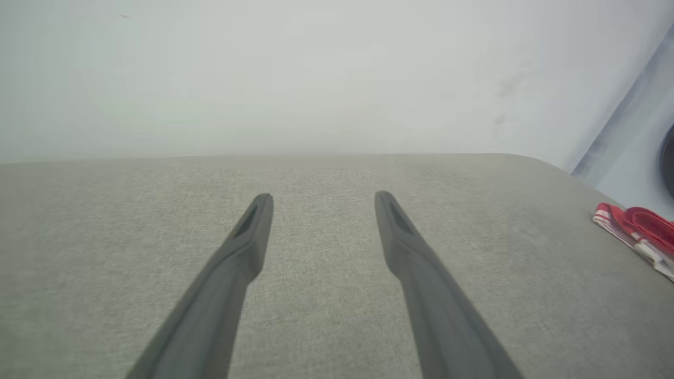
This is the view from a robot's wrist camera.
Q: Distance from camera to point (410, 128) minus distance to point (120, 33): what is it, in mm?
A: 253
Q: Distance from camera to point (53, 103) minus distance to point (484, 353): what is it, in mm?
A: 374
Q: Distance from camera to point (499, 142) minus distance to point (528, 295): what is it, in mm?
A: 550
Q: camera to point (250, 77) distance pls
Measure in mm.
A: 490
